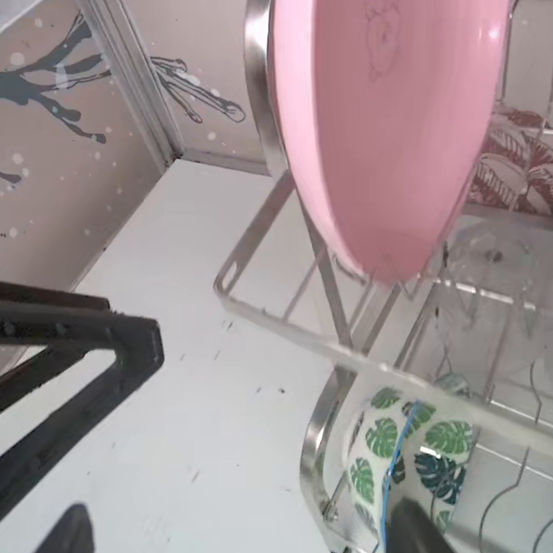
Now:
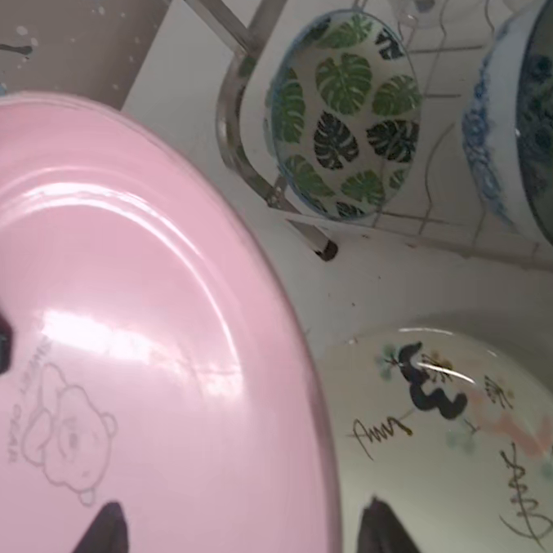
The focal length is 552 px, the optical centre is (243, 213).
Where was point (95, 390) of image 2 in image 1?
out of view
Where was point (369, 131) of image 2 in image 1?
[417, 457]
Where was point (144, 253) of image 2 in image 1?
out of view
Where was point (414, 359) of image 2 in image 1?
out of view
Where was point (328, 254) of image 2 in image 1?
out of view
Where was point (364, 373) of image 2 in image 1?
out of view
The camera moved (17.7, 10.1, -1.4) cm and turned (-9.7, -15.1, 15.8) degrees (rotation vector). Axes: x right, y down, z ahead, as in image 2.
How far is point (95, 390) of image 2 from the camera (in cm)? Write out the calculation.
Same point in image 1: out of view, so can't triangulate
Estimated depth ≈ 17.8 cm
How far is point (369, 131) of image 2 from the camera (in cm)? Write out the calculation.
Same point in image 1: (417, 457)
Lens distortion: small, but non-square pixels can throw off triangulation
Estimated depth ≈ 39.2 cm
